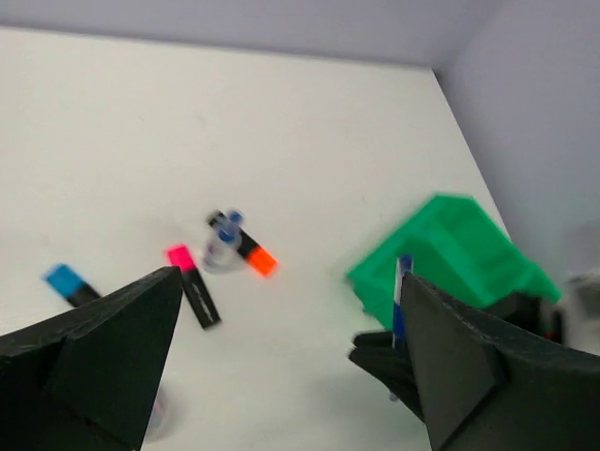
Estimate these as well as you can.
Q: Range to the spot at (177,206)?
A: ~528 millimeters.
Q: Check whether the blue-capped black highlighter @ (71,285) lies at a greater depth than the spot at (250,185). (Y/N)
A: N.
Q: Compared with the spot at (363,42), is the spot at (138,45) farther from the camera? (Y/N)
A: N.
Q: How much further away from here is the spot at (392,441) than the spot at (122,295)?
A: ~382 millimeters.
Q: How far is the blue-capped black highlighter @ (71,285) from the spot at (484,59)?
A: ~818 millimeters.
Q: Give me the range from the camera to the spot at (484,59).
A: ~804 millimeters.
